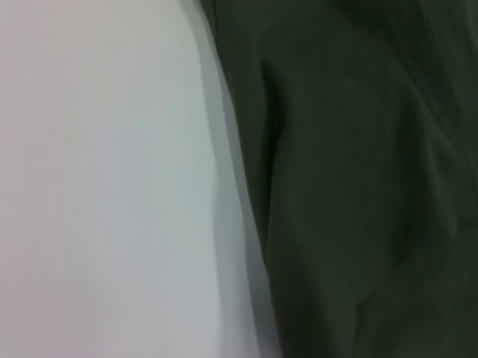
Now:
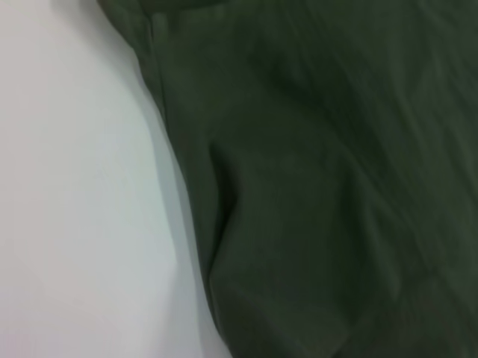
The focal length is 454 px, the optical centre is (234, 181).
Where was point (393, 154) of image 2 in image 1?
[460, 87]
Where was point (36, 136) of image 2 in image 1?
[79, 42]
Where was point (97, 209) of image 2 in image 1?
[141, 125]
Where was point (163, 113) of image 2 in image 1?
[212, 26]
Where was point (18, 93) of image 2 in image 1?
out of view
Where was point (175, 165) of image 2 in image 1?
[223, 83]
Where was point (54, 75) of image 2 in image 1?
out of view
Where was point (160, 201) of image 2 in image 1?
[206, 121]
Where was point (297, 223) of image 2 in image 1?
[351, 154]
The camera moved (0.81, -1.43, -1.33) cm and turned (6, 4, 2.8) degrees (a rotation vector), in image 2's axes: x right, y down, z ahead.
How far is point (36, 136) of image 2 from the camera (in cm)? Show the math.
Same point in image 1: (79, 42)
Lens distortion: small
Corrected for the turn = (79, 42) rotated by (-6, -4, -2.8) degrees = (42, 98)
Parallax in y = 98 − 136 = -38 px
Pixels from centre = 98 − 181 = -83 px
Depth = (focal length × move down − pixels from centre × move ahead) ÷ parallax = (454 × (-1.43) − (-83) × (-1.33)) ÷ (-38) = (-649.22 − 110.39) ÷ (-38) = -759.61 ÷ (-38) = 20.0 cm
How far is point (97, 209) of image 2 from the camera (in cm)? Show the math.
Same point in image 1: (141, 125)
Lens distortion: small
Corrected for the turn = (141, 125) rotated by (-6, -4, -2.8) degrees = (107, 178)
Parallax in y = 178 − 209 = -31 px
Pixels from centre = 178 − 181 = -3 px
Depth = (focal length × move down − pixels from centre × move ahead) ÷ parallax = (454 × (-1.43) − (-3) × (-1.33)) ÷ (-31) = (-649.22 − 3.99) ÷ (-31) = -653.21 ÷ (-31) = 21.1 cm
